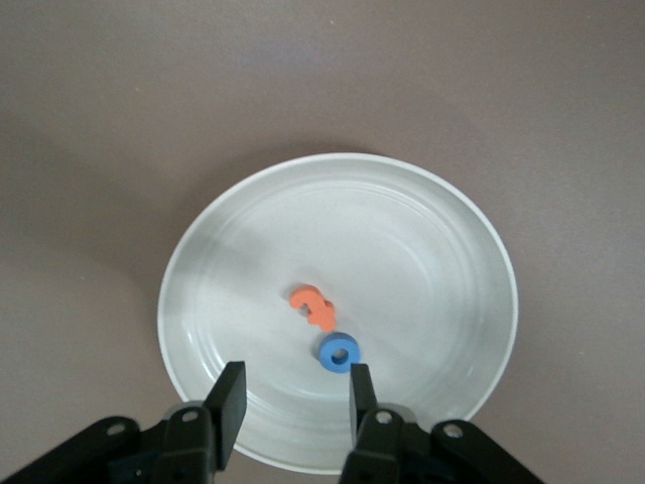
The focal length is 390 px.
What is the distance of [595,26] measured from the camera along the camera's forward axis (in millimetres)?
198

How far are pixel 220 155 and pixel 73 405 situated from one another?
0.19 metres

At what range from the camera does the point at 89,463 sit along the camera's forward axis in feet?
0.32

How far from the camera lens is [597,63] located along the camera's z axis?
0.20m

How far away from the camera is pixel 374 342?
23.9cm

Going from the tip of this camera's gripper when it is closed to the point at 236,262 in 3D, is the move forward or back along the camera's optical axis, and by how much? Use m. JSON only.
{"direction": "forward", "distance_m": 0.055}

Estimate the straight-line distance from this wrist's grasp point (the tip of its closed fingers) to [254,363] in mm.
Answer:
84

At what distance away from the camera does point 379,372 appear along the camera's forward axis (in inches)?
9.64

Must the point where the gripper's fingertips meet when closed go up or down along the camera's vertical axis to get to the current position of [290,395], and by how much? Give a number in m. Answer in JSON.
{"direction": "down", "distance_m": 0.037}

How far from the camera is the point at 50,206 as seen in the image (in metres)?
0.21

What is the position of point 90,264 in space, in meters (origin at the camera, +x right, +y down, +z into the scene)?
(-0.137, 0.012, 0.225)

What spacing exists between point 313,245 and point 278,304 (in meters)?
0.04

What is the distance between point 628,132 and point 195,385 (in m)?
0.29

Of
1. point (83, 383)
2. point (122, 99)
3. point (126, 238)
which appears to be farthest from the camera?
point (83, 383)

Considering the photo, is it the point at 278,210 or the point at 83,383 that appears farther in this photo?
the point at 83,383

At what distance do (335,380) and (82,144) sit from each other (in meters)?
0.20

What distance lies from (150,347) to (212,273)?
7.1cm

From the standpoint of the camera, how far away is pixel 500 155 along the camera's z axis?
0.22m

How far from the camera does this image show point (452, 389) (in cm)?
24.1

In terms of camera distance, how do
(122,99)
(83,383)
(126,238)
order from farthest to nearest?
(83,383), (126,238), (122,99)

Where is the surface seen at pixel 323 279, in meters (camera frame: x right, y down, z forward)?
(-0.001, 0.021, 0.226)

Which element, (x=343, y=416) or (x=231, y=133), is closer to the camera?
(x=231, y=133)

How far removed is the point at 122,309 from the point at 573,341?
28.7 centimetres

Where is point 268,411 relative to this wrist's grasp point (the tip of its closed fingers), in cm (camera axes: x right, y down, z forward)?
(-2.5, 4.8, 8.4)

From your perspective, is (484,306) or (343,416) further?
(343,416)

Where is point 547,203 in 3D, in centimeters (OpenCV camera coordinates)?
(12.9, -2.3, 22.5)

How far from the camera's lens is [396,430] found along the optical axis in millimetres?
110
